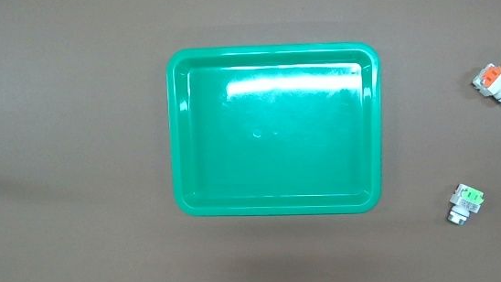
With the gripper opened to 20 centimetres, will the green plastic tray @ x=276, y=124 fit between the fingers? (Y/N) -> N
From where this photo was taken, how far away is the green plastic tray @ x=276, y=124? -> Close to 58 centimetres.
